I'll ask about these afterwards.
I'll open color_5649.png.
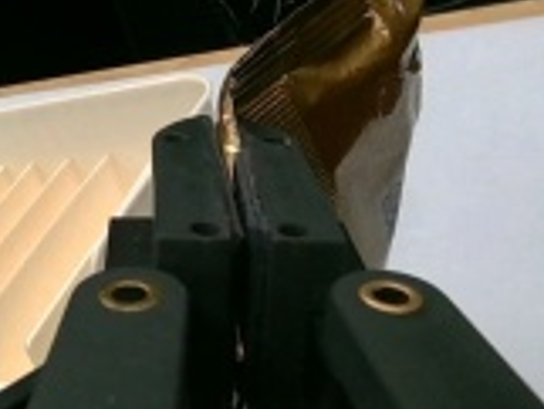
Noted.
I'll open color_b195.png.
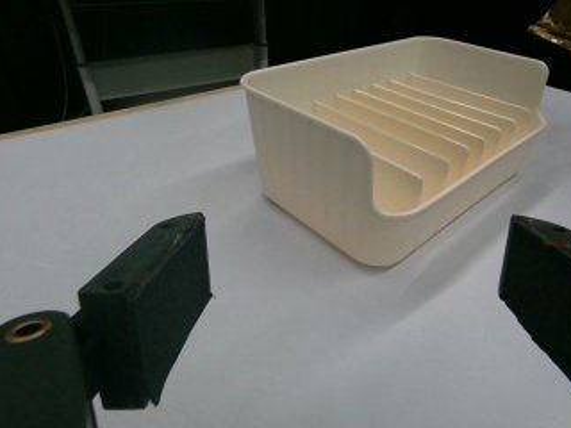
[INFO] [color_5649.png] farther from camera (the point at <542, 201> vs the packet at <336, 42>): The point at <542, 201>.
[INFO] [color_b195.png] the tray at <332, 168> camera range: 22.0 centimetres.
